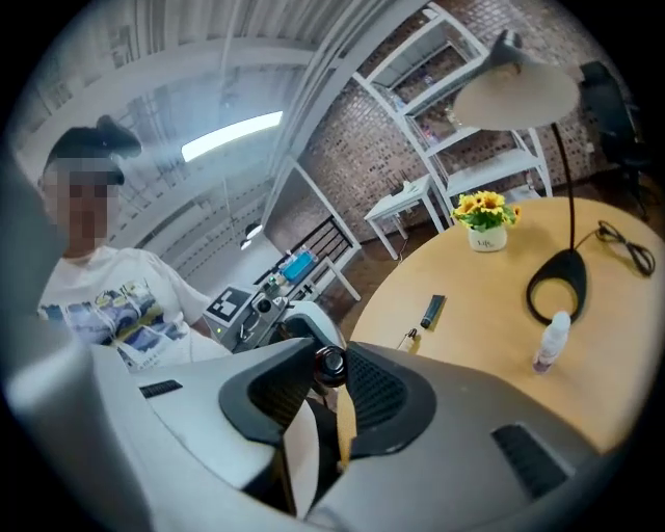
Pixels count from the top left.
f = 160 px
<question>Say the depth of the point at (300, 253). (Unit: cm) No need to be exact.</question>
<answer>~191 cm.</answer>
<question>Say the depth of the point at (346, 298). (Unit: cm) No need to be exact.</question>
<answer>~223 cm.</answer>
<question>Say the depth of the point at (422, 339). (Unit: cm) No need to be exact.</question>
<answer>~34 cm.</answer>
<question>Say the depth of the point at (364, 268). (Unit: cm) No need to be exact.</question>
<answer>~262 cm.</answer>
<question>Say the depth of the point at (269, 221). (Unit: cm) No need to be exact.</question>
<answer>~540 cm.</answer>
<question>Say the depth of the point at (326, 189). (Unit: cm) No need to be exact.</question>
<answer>~308 cm.</answer>
